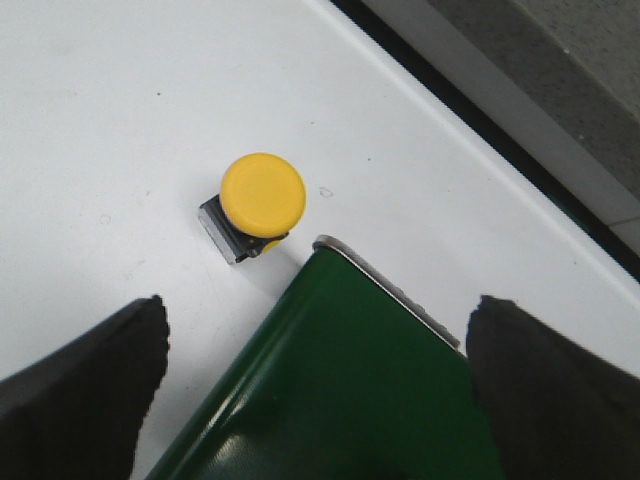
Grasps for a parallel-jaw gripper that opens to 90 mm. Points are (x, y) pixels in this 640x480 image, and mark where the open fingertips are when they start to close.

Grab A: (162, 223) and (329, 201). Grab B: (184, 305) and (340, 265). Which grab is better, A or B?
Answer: A

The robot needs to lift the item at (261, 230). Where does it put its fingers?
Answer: [[201, 170], [300, 249]]

